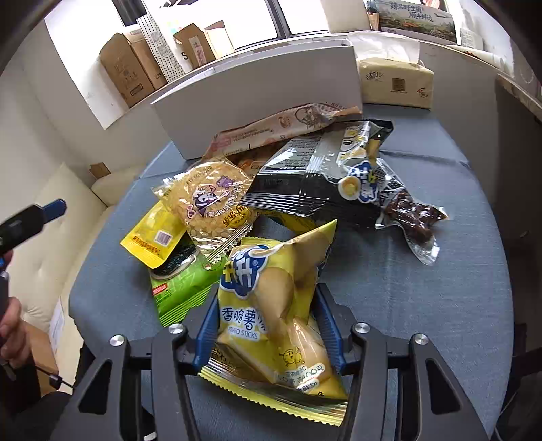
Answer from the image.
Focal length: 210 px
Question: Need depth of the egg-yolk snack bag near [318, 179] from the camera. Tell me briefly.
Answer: 5.1 in, roughly.

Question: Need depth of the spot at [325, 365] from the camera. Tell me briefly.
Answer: 3.0 in, roughly.

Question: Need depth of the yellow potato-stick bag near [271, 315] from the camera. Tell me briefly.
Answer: 3.4 in, roughly.

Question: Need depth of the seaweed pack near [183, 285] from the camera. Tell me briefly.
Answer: 6.0 in, roughly.

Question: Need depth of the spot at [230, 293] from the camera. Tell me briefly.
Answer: 3.9 in, roughly.

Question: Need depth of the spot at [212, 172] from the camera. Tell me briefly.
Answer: 7.4 in, roughly.

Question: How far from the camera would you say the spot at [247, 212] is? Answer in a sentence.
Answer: The depth is 6.8 in.

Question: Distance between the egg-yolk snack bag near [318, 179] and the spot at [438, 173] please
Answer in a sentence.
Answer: It comes to 6.0 in.

